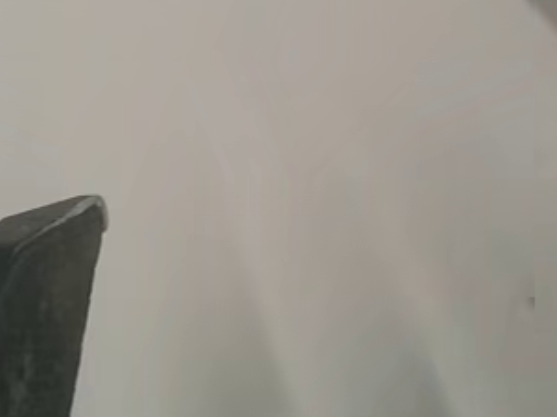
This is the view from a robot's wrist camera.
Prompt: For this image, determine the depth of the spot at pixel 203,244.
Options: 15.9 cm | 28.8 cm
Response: 15.9 cm

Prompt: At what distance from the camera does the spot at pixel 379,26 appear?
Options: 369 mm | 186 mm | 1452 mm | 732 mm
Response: 186 mm

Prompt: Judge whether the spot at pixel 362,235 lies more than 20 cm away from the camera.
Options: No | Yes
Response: No

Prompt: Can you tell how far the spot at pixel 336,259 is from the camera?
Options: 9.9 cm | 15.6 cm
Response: 15.6 cm

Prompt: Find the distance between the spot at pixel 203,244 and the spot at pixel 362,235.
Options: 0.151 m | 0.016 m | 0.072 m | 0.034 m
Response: 0.034 m

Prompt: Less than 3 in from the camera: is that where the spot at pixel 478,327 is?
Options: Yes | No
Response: No

